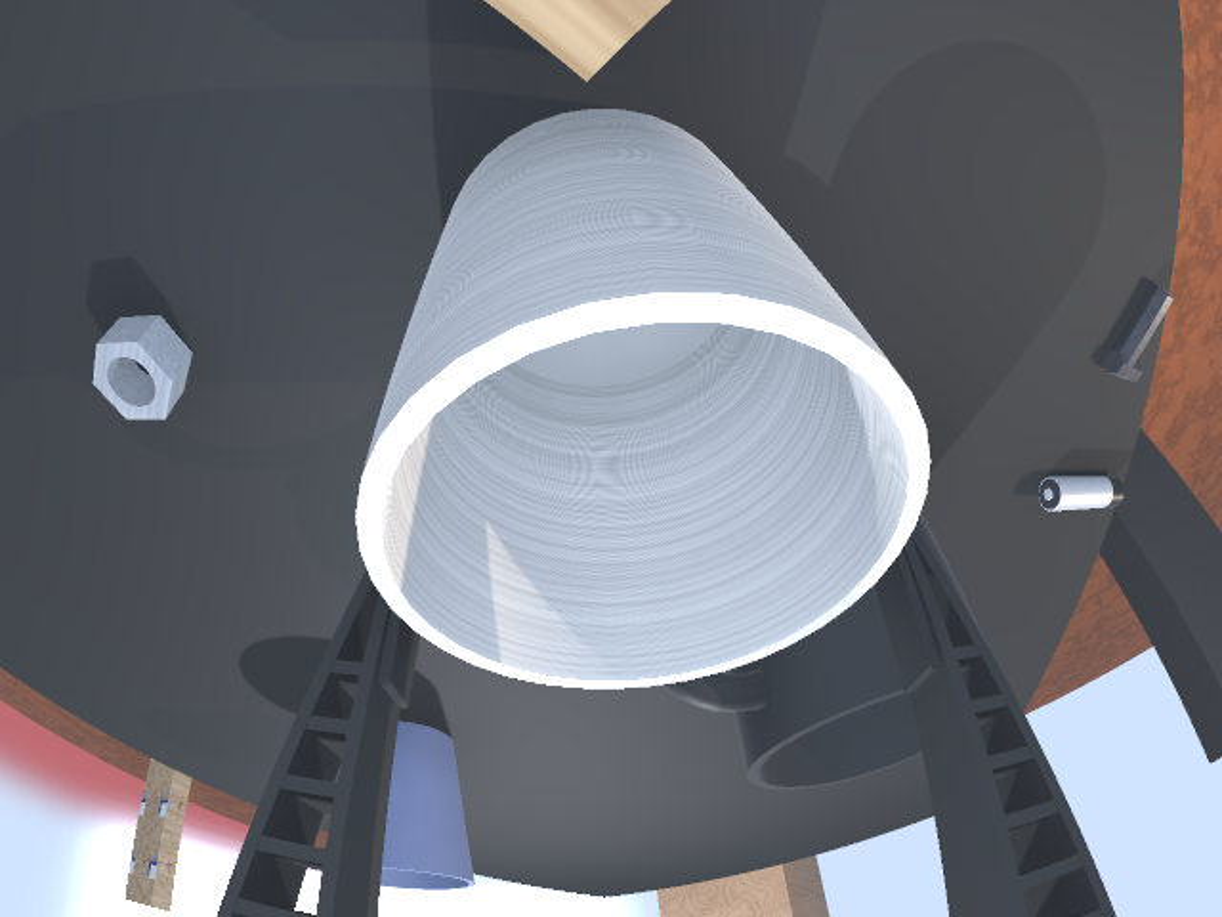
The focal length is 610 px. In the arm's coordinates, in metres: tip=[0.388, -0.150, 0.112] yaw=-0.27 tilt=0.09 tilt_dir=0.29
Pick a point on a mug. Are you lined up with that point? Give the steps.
Mug: at (631, 436)
Spot straight below the gripper: (620, 342)
Gap right in the image ≈ 0.000 m
Gap up in the image ≈ -0.011 m
Image right, in the arm's axes = (cos(yaw), sin(yaw)) = (cos(-0.27), sin(-0.27)) = (0.964, -0.267)
Image up, in the arm's axes = (-sin(yaw), cos(yaw)) = (0.267, 0.964)
Move = gap right × image right + gap up × image up = 0.000 × (0.964, -0.267) + (-0.011) × (0.267, 0.964) = (-0.003, -0.011) m
Goal = tip + move = (0.388, -0.150) + (-0.003, -0.011) = (0.385, -0.161) m
Length of the move = √((-0.003)² + (-0.011)²) = 0.011 m
Lined up (within 0.02 m)? 0.011 < 0.02, so yes
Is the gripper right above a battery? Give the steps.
Battery: at (1081, 491)
Spot straight below the gripper: (620, 342)
Gap right in the image ≈ 0.196 m
Gap up in the image ≈ -0.065 m
Image right, in the arm's axes = (cos(yaw), sin(yaw)) = (cos(-0.27), sin(-0.27)) = (0.964, -0.267)
Image up, in the arm's axes = (-sin(yaw), cos(yaw)) = (0.267, 0.964)
Move = gap right × image right + gap up × image up = 0.196 × (0.964, -0.267) + (-0.065) × (0.267, 0.964) = (0.172, -0.115) m
Goal = tip + move = (0.388, -0.150) + (0.172, -0.115) = (0.560, -0.265) m
Length of the move = √(0.172² + (-0.115)²) = 0.207 m
Lined up (within 0.02 m)? 0.207 ≥ 0.02, so no
